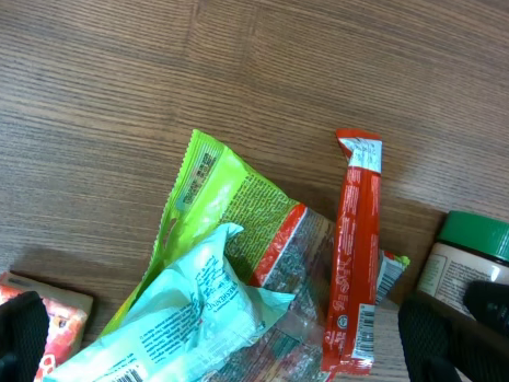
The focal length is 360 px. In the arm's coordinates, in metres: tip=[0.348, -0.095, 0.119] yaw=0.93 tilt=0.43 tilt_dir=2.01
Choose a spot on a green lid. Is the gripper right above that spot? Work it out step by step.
Green lid: pixel (476, 232)
Spot straight below the gripper: (181, 227)
Error right in the image ≈ 0.181 m
Error up in the image ≈ -0.003 m
Image right, in the arm's axes = (cos(yaw), sin(yaw)) = (cos(0.93), sin(0.93)) = (0.598, 0.802)
Image up, in the arm's axes = (-sin(yaw), cos(yaw)) = (-0.802, 0.598)
Move = error right × image right + error up × image up = 0.181 × (0.598, 0.802) + (-0.003) × (-0.802, 0.598) = (0.111, 0.143) m
Target = tip + move = (0.348, -0.095) + (0.111, 0.143) = (0.459, 0.048) m
Length of the move = √(0.111² + 0.143²) = 0.181 m
Lined up (within 0.02 m)? 0.181 ≥ 0.02, so no
